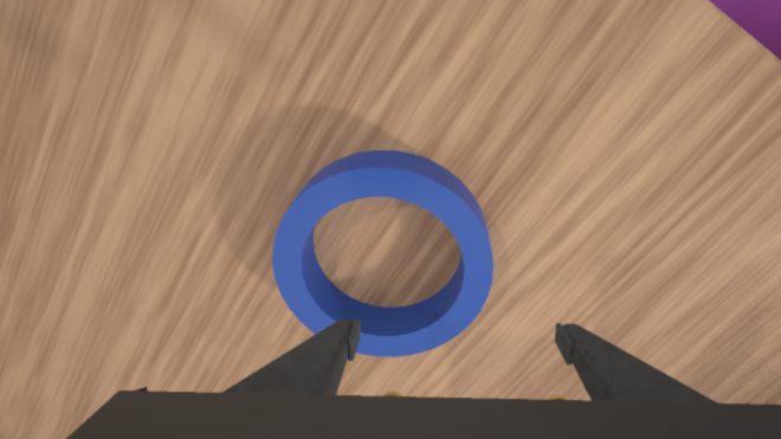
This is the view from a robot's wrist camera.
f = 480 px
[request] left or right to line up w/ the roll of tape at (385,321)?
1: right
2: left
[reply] 2
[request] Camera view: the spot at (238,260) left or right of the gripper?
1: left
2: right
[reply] 1
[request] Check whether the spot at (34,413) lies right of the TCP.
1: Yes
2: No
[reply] 2
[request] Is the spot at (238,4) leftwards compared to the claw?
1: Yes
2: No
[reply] 1
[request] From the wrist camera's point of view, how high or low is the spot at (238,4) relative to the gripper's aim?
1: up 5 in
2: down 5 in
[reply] 1
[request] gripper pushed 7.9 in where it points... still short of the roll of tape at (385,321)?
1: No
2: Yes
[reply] 1
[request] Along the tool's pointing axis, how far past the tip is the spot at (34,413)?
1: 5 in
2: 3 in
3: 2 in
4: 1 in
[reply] 1
